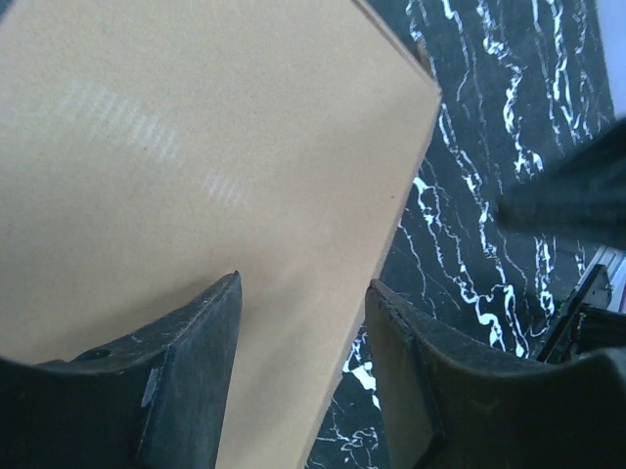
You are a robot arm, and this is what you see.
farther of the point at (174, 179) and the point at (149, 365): the point at (174, 179)
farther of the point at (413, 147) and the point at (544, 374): the point at (413, 147)
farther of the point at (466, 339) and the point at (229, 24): the point at (229, 24)
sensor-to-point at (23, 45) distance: 4.7 in
